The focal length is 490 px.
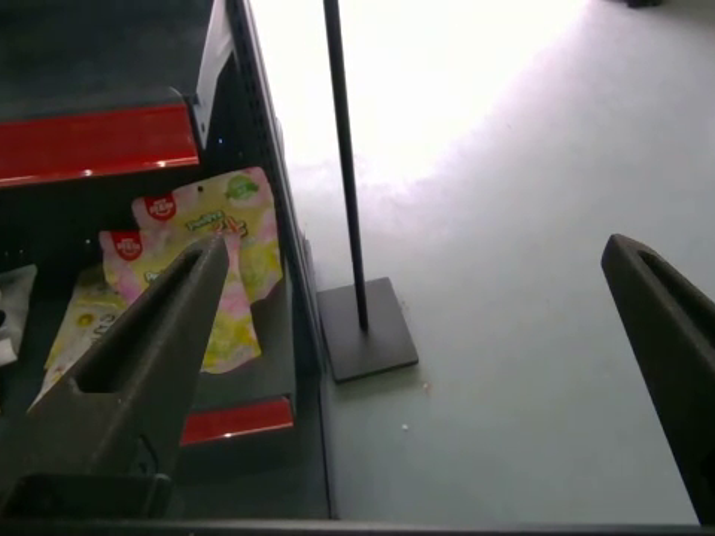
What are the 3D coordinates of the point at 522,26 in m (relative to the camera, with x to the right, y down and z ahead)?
(0.831, -1.221, 2.420)

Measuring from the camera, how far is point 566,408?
3.820 ft

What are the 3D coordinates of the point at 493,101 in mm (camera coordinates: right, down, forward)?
(572, -695, 2019)

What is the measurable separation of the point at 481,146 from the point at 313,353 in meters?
1.156

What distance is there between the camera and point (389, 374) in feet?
4.039

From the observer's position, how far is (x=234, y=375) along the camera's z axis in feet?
2.181

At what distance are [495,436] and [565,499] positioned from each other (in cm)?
18.8

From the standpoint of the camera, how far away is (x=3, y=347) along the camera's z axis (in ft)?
2.231

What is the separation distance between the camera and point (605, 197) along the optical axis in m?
1.639

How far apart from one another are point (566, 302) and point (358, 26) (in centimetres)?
184.8

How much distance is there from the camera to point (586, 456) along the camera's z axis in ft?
3.570

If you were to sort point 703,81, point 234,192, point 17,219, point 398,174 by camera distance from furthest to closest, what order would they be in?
point 703,81 → point 398,174 → point 17,219 → point 234,192

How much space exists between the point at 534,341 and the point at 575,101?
4.018 feet

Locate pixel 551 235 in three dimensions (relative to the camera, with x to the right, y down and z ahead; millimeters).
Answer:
(618, -101, 1525)

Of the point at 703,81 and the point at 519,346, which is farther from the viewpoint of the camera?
the point at 703,81

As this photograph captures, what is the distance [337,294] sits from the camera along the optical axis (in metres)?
1.355

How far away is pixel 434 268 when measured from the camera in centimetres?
145.8

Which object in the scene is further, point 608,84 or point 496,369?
point 608,84

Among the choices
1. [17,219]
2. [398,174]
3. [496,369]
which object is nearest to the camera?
[17,219]

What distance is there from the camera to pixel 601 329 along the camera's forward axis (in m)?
1.303

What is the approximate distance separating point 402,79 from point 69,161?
2.019m

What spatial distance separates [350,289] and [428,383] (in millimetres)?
334

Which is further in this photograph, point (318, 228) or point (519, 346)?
point (318, 228)
